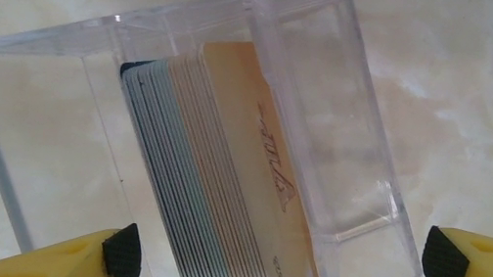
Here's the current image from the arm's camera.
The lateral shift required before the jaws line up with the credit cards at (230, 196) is 0.5 inches to the left.
